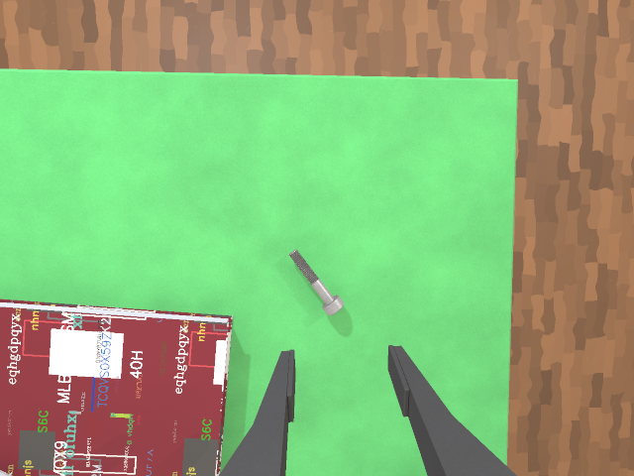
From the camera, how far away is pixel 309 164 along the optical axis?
0.22m

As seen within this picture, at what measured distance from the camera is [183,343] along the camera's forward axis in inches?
8.01

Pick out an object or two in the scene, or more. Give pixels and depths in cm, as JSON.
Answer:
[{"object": "bolt", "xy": [318, 285], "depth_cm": 21.3}, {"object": "book", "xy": [111, 390], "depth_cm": 20.2}]

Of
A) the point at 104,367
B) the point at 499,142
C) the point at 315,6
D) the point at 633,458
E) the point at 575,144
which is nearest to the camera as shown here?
the point at 104,367

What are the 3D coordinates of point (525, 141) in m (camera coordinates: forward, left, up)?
(0.995, -0.538, 0.249)

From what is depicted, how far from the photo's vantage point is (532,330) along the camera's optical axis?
1.03 metres

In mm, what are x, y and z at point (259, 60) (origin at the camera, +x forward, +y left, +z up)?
(936, 141, 430)

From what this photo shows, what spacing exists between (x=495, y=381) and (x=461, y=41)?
0.97m

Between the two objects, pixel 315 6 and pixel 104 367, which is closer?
pixel 104 367

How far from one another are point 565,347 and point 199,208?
114.8 cm

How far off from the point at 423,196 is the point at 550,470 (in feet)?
3.99

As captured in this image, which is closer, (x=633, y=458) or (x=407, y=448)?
(x=407, y=448)

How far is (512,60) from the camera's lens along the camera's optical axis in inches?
38.54

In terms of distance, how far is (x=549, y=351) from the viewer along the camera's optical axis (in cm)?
103.7

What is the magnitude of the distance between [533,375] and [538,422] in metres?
0.14

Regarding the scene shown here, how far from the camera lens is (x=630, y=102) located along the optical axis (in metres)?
1.01

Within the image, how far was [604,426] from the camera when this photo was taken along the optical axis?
106.3 centimetres

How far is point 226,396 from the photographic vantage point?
22.2 cm
